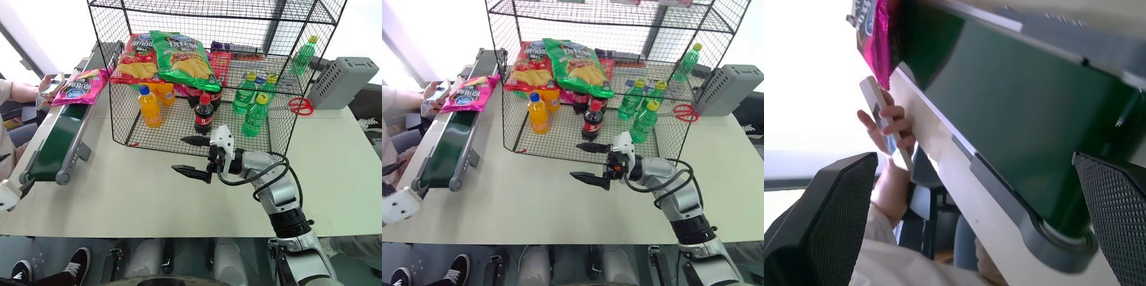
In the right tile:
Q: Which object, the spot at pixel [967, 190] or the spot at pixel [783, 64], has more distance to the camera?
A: the spot at pixel [783, 64]
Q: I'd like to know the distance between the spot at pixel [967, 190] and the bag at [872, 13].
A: 21.3 cm
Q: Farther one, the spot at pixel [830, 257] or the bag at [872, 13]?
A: the bag at [872, 13]
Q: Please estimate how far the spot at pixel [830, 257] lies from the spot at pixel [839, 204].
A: 1.2 cm
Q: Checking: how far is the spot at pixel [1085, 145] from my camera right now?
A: 11.3 cm
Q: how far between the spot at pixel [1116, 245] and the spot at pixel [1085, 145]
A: 4.5 cm
